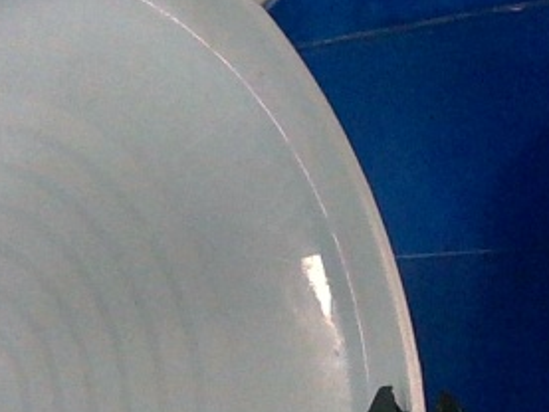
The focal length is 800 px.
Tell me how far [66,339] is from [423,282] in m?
0.39

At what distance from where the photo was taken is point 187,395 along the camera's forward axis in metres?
0.12

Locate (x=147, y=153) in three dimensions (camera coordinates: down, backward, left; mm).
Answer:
(-8, -125, 19)

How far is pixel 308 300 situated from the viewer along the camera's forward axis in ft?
0.35

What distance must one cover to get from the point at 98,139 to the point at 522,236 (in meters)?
0.40

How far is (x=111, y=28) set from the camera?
125 millimetres

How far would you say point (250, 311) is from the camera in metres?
0.12

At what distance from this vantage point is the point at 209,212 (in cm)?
11.9

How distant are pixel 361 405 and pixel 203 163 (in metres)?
0.04

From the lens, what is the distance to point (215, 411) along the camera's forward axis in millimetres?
120

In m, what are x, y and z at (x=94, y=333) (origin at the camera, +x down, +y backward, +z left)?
(0.021, -0.130, 0.029)

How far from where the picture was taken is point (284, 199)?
11.0 cm

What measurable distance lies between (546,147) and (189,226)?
37.3cm

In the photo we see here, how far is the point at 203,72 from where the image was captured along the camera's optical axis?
0.385 feet

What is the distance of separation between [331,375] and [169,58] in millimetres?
52

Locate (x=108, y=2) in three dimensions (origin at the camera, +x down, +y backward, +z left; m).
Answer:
(-0.031, -0.125, 0.025)

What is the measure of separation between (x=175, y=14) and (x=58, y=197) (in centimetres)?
3.7

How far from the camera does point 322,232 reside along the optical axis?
0.10 metres
